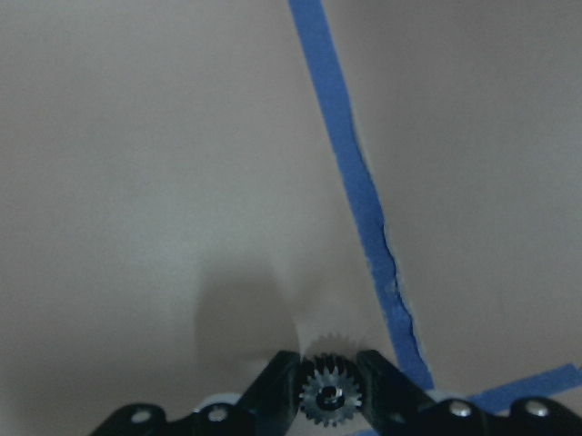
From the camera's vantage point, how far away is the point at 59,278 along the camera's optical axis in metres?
0.144

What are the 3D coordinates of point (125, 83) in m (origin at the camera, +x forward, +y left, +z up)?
(0.135, 0.054, 0.044)

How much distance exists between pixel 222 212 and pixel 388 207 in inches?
2.20

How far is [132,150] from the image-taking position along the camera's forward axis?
5.43 inches

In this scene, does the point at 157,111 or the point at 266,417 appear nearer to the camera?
the point at 266,417

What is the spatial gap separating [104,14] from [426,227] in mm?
125

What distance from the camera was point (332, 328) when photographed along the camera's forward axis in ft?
0.483

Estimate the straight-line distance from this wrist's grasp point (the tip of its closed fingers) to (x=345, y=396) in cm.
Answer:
3.8

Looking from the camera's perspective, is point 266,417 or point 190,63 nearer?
point 266,417

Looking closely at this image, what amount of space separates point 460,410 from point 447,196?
0.227 feet

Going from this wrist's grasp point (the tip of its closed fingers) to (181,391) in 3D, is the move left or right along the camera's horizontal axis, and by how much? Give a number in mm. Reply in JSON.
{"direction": "left", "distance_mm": 52}

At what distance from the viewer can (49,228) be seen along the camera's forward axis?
5.56 inches

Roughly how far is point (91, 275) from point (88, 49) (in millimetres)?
74

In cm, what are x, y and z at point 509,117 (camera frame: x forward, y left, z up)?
(13.8, -7.1, 3.4)

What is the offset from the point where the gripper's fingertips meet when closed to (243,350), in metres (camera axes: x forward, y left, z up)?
(-0.012, 0.030, 0.012)

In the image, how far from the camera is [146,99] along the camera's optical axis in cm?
13.6

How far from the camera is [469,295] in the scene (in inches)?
5.77

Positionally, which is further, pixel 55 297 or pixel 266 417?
pixel 55 297

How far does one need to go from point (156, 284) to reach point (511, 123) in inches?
5.13

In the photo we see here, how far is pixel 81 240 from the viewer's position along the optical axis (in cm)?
14.2

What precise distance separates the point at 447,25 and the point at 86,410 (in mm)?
180

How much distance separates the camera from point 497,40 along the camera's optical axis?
0.135 metres

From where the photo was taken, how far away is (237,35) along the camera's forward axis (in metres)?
0.134

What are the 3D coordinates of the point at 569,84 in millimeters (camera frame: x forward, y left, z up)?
(137, -90, 44)
